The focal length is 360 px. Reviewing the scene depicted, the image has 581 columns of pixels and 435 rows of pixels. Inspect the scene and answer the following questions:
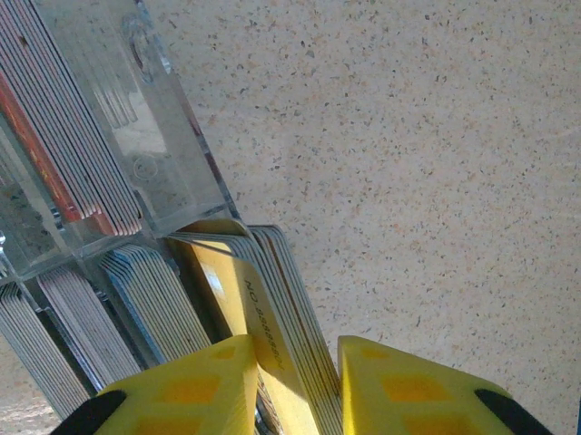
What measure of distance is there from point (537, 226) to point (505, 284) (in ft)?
0.189

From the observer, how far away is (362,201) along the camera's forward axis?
22.9 cm

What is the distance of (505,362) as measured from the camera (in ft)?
0.969

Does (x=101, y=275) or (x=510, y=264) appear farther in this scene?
(x=510, y=264)

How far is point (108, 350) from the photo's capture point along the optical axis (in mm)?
117

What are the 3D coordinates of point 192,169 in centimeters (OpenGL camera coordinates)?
(-5.3, 2.8, -18.8)

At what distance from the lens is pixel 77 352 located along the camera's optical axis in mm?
114

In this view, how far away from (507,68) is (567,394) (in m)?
0.303

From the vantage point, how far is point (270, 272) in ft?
0.261

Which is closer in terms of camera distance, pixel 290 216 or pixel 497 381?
pixel 290 216

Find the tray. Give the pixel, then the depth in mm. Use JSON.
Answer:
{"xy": [154, 118], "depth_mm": 178}

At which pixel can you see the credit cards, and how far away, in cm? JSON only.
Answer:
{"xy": [263, 308], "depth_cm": 8.2}

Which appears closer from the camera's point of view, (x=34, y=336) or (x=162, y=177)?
(x=34, y=336)

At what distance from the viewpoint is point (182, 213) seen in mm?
186

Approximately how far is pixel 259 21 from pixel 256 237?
0.159m

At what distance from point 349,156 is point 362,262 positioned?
0.228 ft

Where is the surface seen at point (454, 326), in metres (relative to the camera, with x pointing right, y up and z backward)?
(0.124, -0.081, -0.270)

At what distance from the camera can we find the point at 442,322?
0.265 meters

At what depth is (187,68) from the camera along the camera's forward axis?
0.182m
